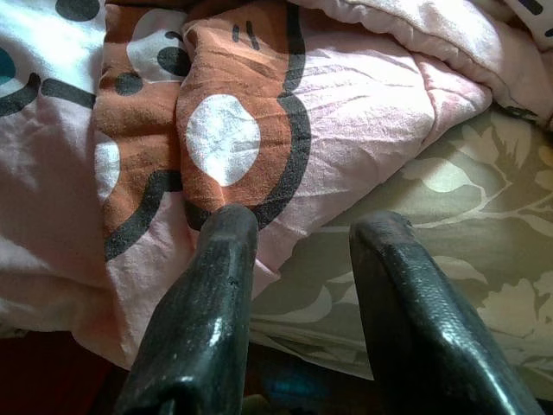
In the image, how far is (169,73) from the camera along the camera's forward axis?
18.1 cm

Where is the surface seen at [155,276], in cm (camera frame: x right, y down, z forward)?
(-5.5, 3.1, 15.8)

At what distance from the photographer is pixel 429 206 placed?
0.202 meters

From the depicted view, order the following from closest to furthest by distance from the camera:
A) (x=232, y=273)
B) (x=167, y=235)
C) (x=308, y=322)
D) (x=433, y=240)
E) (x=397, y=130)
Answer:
(x=232, y=273) < (x=167, y=235) < (x=397, y=130) < (x=433, y=240) < (x=308, y=322)

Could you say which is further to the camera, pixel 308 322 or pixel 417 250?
pixel 308 322

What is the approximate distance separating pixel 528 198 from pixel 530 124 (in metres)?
0.058

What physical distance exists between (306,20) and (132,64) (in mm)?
99

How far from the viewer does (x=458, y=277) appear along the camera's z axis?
0.207 meters

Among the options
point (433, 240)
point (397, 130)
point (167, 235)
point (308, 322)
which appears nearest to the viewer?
point (167, 235)

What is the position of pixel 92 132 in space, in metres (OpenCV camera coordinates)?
(-0.094, -0.038, 0.177)

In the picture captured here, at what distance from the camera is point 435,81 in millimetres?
191

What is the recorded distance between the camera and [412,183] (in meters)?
0.203

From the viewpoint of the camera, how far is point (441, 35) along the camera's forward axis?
19.2 centimetres

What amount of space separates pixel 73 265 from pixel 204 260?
15.7 centimetres

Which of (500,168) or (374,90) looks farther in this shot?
(500,168)

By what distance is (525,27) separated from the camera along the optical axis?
0.705 ft

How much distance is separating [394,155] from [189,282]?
14.5cm

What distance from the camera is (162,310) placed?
6.2 centimetres

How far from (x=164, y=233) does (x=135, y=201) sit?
2.1 cm

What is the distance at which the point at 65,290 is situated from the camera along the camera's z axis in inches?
7.74

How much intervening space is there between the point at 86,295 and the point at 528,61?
0.964 ft

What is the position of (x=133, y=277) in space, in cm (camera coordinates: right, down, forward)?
(-6.5, 3.2, 15.9)

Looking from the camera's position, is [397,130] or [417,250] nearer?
[417,250]
